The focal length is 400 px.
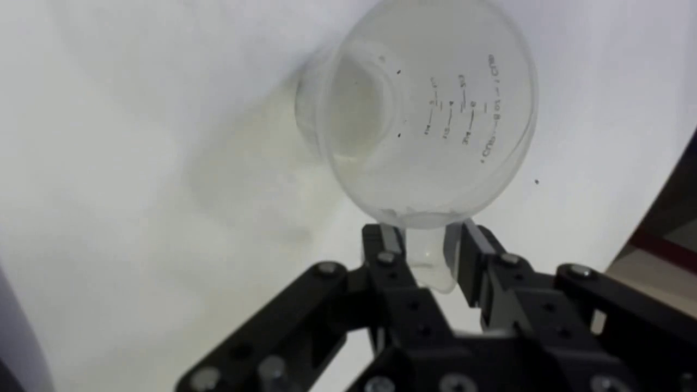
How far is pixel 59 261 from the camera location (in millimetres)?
191

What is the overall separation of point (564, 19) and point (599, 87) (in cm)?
6.7

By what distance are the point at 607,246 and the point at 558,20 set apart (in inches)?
8.78

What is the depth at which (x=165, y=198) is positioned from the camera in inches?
7.92

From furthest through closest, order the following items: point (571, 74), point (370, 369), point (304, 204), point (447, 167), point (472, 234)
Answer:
point (571, 74)
point (304, 204)
point (447, 167)
point (472, 234)
point (370, 369)

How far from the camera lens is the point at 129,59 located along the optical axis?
0.177m

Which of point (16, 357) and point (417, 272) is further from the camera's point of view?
point (16, 357)

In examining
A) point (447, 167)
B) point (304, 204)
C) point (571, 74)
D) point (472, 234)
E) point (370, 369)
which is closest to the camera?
point (370, 369)

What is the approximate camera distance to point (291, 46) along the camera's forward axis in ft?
0.663

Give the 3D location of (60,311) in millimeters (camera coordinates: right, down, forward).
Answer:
(-144, 57, 199)

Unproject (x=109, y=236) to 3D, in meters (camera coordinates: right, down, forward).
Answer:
(-0.118, 0.019, 0.196)

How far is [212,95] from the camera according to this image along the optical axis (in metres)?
0.195

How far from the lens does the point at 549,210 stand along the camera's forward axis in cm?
32.5

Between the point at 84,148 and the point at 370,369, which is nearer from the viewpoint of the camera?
the point at 370,369

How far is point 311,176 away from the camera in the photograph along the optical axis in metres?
0.229

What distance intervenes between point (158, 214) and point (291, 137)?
0.079m

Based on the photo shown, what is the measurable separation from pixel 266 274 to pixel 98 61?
13.7cm

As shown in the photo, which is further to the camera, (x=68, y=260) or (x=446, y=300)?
(x=446, y=300)

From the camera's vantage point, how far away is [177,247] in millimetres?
212

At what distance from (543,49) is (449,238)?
7.16 inches

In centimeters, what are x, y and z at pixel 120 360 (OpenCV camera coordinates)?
(-12.6, 9.0, 21.9)

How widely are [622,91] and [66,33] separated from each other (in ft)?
1.191

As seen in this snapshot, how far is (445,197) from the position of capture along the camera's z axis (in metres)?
0.170
